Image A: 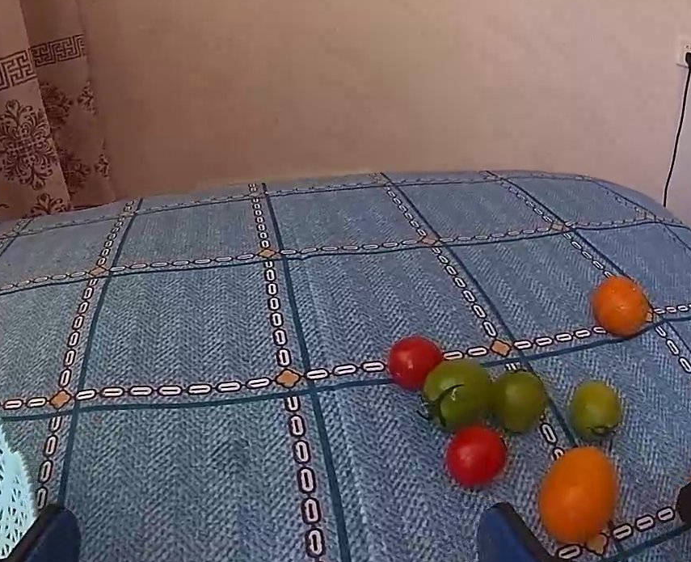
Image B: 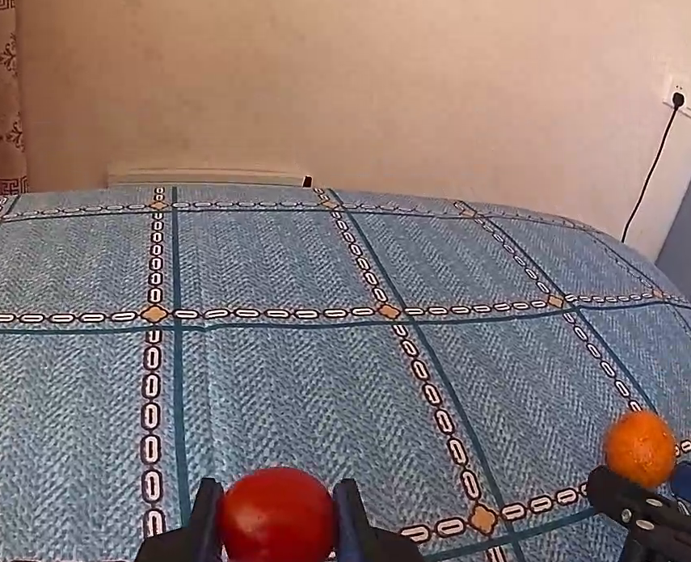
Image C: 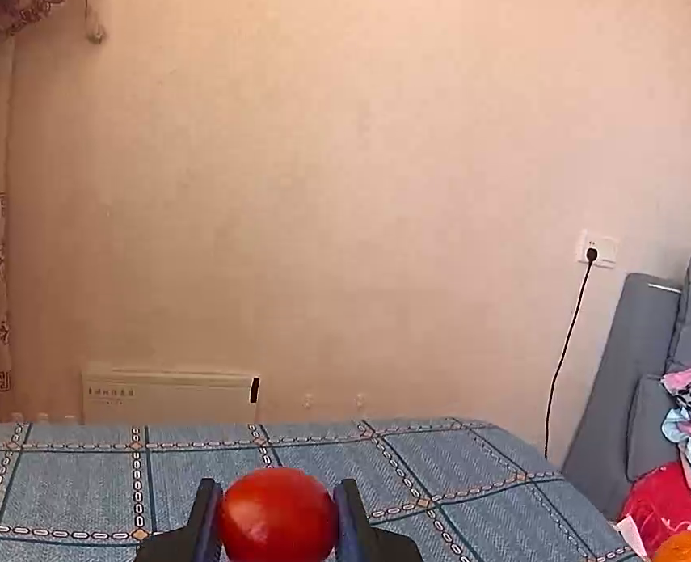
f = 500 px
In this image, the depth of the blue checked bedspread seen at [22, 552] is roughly 25.6 cm.
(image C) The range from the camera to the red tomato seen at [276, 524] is 9.4 cm.
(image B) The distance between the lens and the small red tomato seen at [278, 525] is 9.5 cm.
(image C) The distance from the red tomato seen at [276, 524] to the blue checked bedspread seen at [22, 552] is 29.9 cm.
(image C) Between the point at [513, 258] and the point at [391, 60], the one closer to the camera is the point at [391, 60].
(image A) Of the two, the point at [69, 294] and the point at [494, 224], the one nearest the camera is the point at [69, 294].
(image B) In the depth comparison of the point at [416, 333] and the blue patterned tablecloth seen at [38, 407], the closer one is the blue patterned tablecloth seen at [38, 407].
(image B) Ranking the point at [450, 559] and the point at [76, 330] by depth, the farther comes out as the point at [76, 330].
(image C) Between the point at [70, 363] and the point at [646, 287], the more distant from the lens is the point at [646, 287].
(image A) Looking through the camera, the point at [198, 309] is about 30.3 cm away.
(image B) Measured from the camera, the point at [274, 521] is 9.5 cm away.
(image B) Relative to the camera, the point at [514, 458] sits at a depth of 20.5 cm.
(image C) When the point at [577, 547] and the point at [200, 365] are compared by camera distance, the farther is the point at [200, 365].
